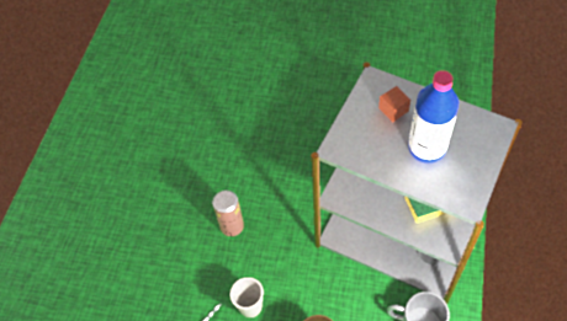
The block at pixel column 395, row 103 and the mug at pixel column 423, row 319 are 52 centimeters apart.
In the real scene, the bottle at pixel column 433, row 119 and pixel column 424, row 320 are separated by 56 centimeters, point to point.
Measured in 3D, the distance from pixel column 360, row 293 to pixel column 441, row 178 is 43 centimeters.
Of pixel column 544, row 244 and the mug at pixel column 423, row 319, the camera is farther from pixel column 544, row 244.
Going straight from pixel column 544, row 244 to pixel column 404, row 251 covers 114 centimeters.
